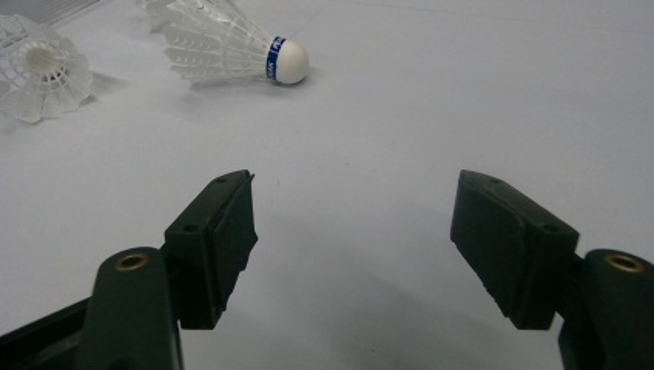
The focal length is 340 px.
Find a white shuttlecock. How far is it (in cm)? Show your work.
Position in the image: (47, 76)
Opposite edges: (46, 25), (46, 116)
Apparent size = 116 - 25 = 91 px
Physical size ≈ 5.8 cm
Distance from the camera = focal length × physical size / apparent size = 340 × 5.8 / 91 = 21.7 cm
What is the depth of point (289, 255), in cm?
14.0
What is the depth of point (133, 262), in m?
0.067
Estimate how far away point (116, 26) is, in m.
0.306
